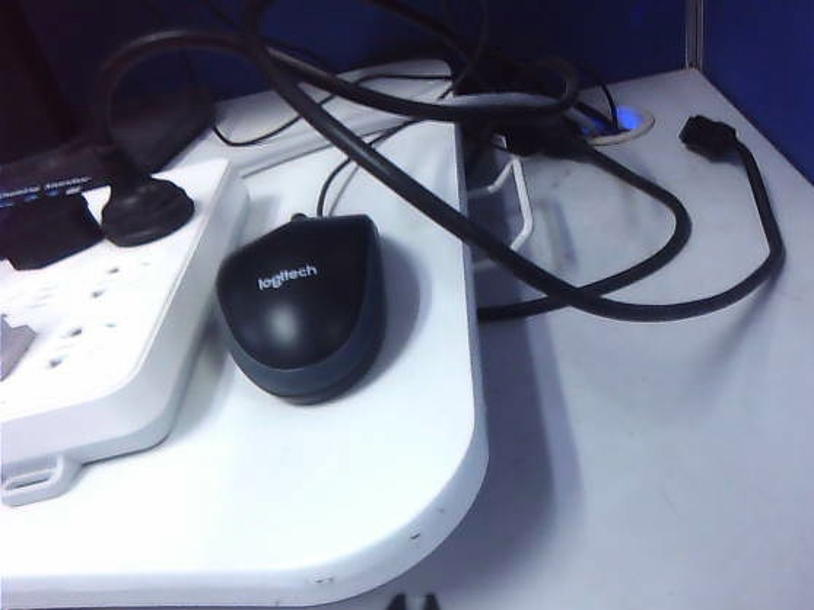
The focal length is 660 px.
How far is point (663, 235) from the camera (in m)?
0.38
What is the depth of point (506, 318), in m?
0.34
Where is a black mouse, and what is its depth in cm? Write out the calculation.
Position in the image: (299, 292)
Opposite edges: (222, 320), (384, 299)
Apparent size = sqrt((384 - 222)^2 + (320 - 299)^2) = 163 px
Physical size: about 5.5 cm
Distance from the camera = focal length * physical size / apparent size = 660 * 5.5 / 163 = 22.3 cm
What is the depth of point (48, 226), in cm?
27.8
